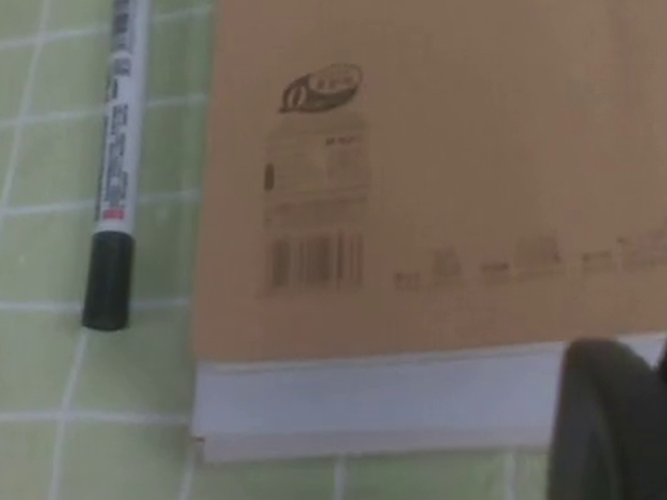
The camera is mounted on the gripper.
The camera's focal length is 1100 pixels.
| the marker at <116, 145> camera range | 382 mm |
| estimated depth of the spot at pixel <402, 484> | 313 mm |
| estimated depth of the spot at pixel <514, 241> | 299 mm |
| camera depth of the spot at pixel <647, 249> | 287 mm |
| camera-to-spot at pixel <156, 283> distance | 369 mm |
| the spot at pixel <287, 280> depth estimate | 314 mm |
